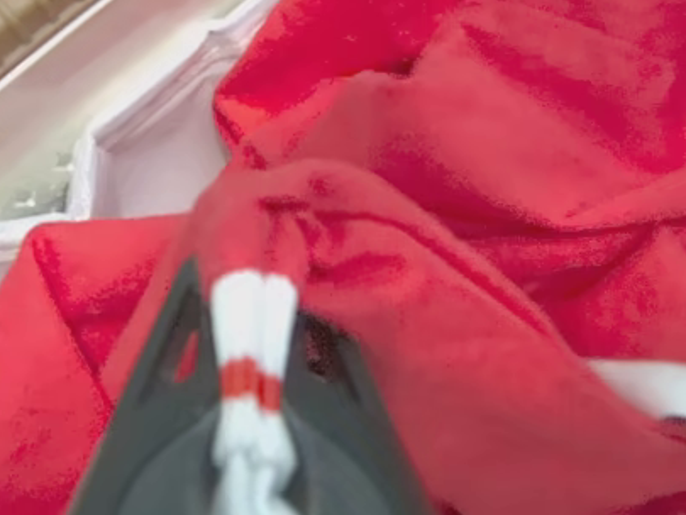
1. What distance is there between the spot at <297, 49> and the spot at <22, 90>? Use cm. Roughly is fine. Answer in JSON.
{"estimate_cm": 6}
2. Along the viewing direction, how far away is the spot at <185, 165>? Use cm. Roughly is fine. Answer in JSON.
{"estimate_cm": 18}
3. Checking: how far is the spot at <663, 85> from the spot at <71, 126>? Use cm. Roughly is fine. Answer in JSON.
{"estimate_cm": 12}
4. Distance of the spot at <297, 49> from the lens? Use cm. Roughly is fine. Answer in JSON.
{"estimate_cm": 17}
